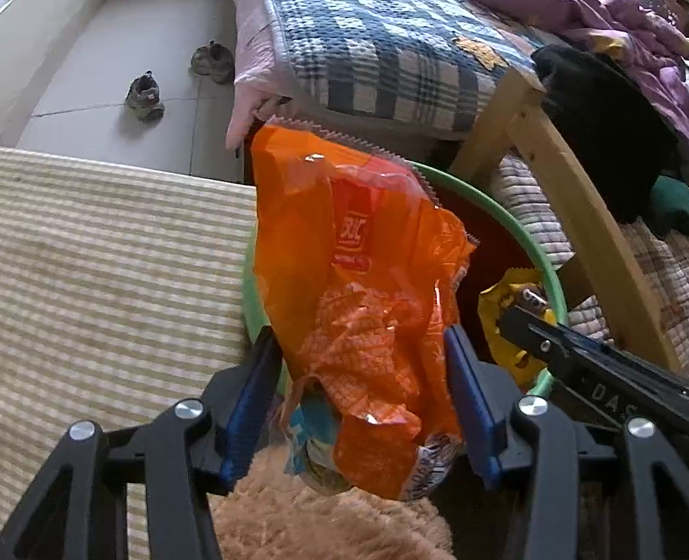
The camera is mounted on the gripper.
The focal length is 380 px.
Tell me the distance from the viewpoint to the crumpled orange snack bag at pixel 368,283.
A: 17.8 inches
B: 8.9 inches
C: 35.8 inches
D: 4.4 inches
D: 4.4 inches
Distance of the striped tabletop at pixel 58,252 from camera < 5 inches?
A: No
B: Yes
A: No
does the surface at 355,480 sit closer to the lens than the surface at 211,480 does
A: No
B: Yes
A: No
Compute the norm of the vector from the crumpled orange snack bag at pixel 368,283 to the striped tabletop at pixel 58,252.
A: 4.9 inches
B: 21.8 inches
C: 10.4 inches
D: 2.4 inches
C: 10.4 inches
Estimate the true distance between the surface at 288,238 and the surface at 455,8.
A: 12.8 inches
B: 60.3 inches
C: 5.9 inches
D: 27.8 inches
D: 27.8 inches
